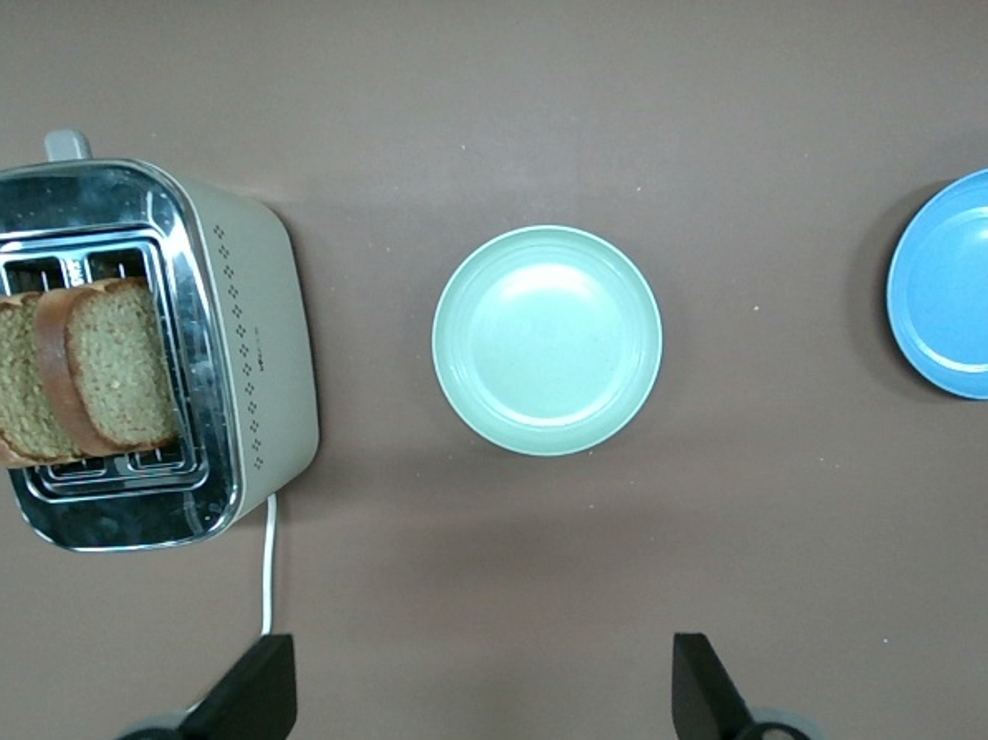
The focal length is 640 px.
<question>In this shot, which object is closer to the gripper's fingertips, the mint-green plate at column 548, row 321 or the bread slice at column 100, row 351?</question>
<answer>the bread slice</answer>
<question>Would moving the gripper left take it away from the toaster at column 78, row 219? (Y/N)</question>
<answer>N</answer>
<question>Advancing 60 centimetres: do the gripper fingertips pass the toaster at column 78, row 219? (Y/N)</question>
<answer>Y</answer>
